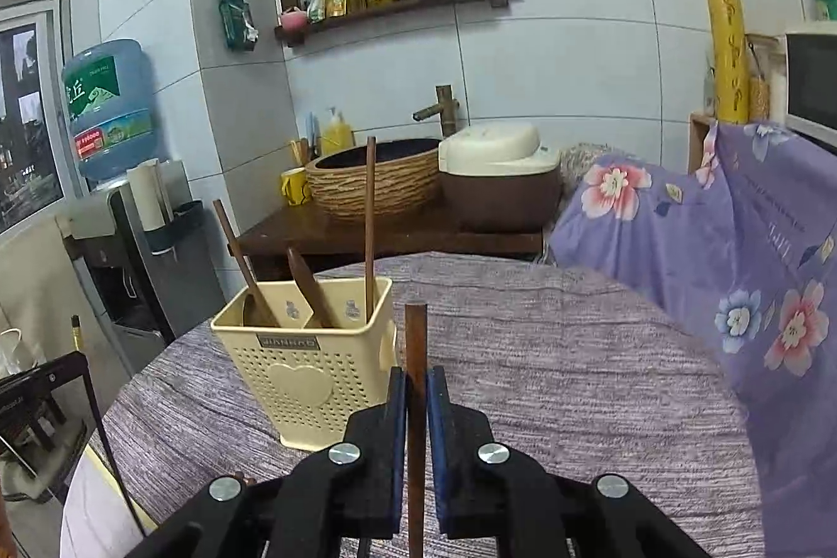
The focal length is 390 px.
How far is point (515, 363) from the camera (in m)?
0.41
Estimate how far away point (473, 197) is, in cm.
70.4
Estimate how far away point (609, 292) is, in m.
0.49
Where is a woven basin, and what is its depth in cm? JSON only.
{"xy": [409, 162], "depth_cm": 79.9}
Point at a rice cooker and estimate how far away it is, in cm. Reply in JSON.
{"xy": [500, 179], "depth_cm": 65.9}
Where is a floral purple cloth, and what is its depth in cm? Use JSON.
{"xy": [741, 267], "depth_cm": 60.4}
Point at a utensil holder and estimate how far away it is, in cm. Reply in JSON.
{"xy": [311, 378], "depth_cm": 28.4}
